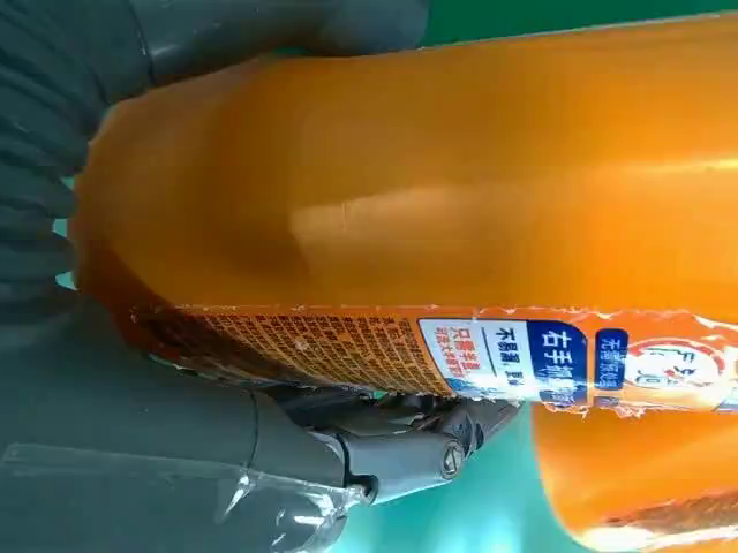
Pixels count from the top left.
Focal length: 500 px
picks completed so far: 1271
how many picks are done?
1271 picks

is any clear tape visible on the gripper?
Yes, there's clear tape on the gripper near the bottom left.

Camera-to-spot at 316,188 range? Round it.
8cm

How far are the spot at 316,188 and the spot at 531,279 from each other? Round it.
4cm

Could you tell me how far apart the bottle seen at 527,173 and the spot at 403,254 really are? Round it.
2cm

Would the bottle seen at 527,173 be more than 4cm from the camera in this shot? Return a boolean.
True

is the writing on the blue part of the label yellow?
No, the writing on the blue part of the label is white.

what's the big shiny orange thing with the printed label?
It's a plastic bottle.

